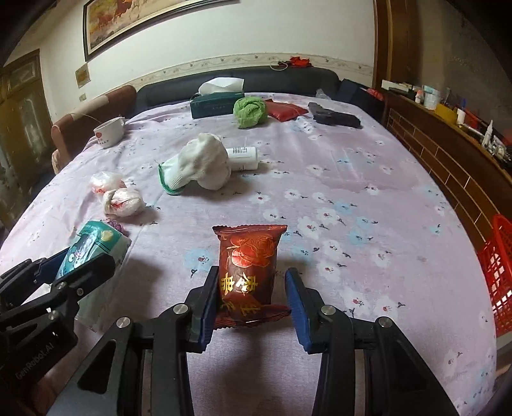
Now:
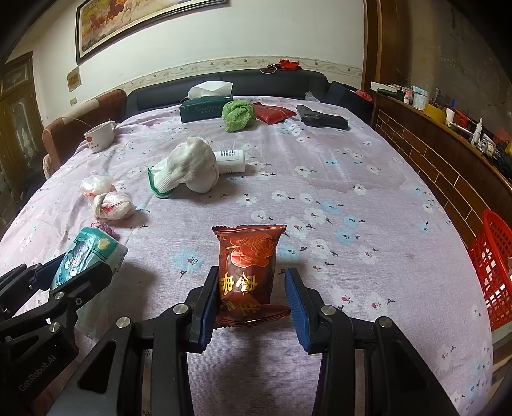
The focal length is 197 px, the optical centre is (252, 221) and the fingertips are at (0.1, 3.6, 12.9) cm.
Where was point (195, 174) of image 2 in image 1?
[207, 172]
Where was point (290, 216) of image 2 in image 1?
[303, 216]
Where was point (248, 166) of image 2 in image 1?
[260, 163]
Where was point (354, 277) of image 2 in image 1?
[365, 279]
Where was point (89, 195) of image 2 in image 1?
[98, 191]
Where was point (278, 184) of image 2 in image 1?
[291, 183]
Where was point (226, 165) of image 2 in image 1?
[238, 162]
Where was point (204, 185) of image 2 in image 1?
[216, 182]
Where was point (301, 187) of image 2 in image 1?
[314, 186]
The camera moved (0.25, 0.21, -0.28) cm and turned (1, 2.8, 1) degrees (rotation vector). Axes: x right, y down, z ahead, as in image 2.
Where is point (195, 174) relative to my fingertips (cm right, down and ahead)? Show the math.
Match in image 1: (207, 172)
Lens distortion: small
Corrected for the turn = (207, 172) rotated by (-1, -2.8, -1) degrees = (196, 176)
Parallax in y = 176 − 174 = 2 px, too small to triangulate
Estimated depth ≈ 19.2 cm
Right of the camera ≈ -5.8 cm
Down from the camera ≈ -4.7 cm
Offset = (right, down, depth) − fingertips = (-5.8, -4.7, 19.2) − (0.1, 3.6, 12.9) = (-5.9, -8.3, 6.3) cm
Between the fingers? no
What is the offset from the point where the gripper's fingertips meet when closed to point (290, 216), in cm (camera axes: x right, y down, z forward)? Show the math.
Match in image 1: (303, 216)
Lens distortion: small
Corrected for the turn = (303, 216) rotated by (-1, -2.8, -1) degrees = (293, 219)
Parallax in x = 293 − 290 = 3 px, too small to triangulate
Estimated depth ≈ 19.7 cm
Right of the camera = (x − centre x) × depth / focal length = (290 − 252) × 19.7 / 197 = 3.8 cm
Down from the camera = (y − centre y) × depth / focal length = (216 − 221) × 19.7 / 197 = -0.5 cm
Offset = (right, down, depth) − fingertips = (3.8, -0.5, 19.7) − (0.1, 3.6, 12.9) = (3.7, -4.1, 6.8) cm
Between the fingers? no
